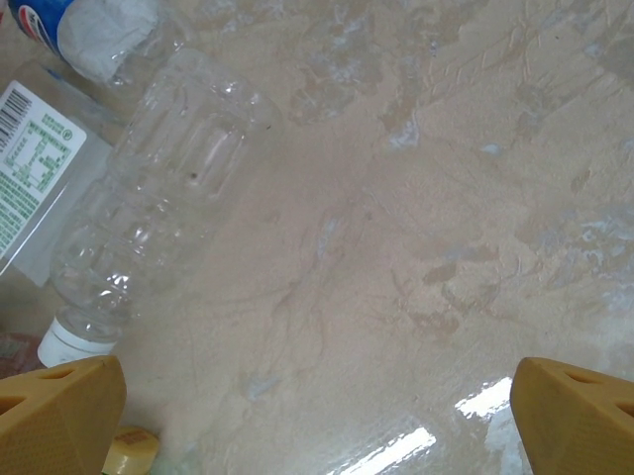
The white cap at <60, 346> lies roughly 14.9 cm from the fingertips.
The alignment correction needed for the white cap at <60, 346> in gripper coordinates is 12.0 cm left and 5.6 cm down.
